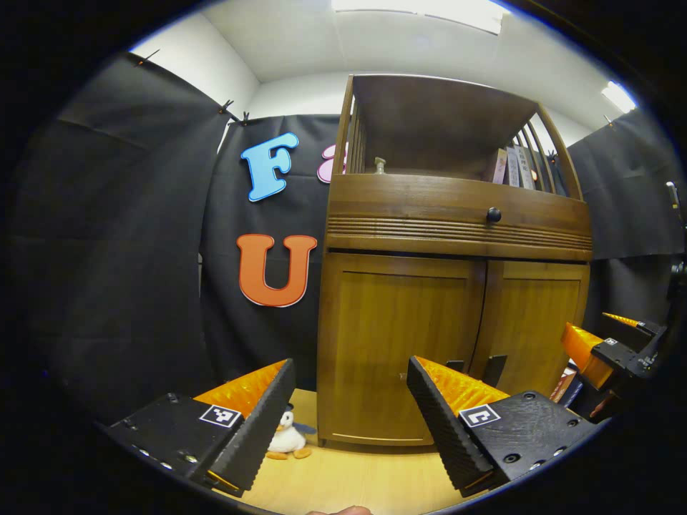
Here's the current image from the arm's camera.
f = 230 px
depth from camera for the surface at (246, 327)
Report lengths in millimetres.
793
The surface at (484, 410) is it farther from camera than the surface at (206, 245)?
nope
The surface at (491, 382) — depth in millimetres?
302
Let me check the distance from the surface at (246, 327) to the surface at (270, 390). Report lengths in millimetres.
811
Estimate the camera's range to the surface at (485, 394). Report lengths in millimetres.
75
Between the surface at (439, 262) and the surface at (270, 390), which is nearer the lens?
surface at (270, 390)
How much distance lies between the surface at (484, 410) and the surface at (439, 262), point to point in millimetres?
286
